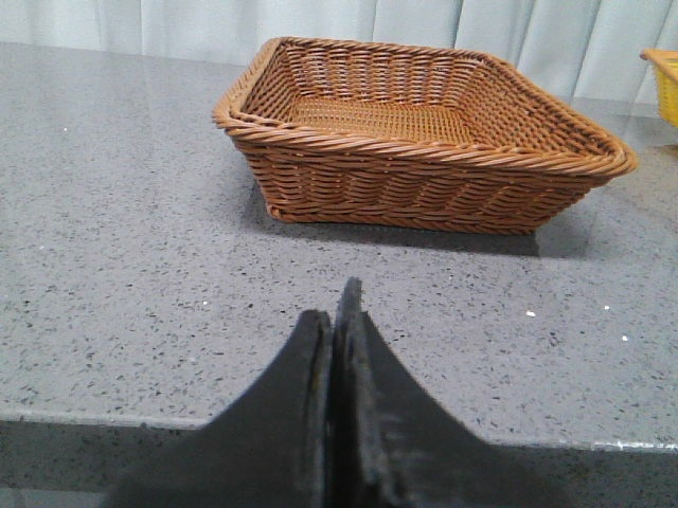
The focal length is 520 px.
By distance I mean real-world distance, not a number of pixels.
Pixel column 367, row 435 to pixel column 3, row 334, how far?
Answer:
Around 0.203 meters.
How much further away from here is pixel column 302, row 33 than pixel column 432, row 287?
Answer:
Around 0.452 meters.
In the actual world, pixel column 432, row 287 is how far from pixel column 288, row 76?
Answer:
Around 0.349 meters.
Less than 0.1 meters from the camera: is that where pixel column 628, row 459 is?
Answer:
No.
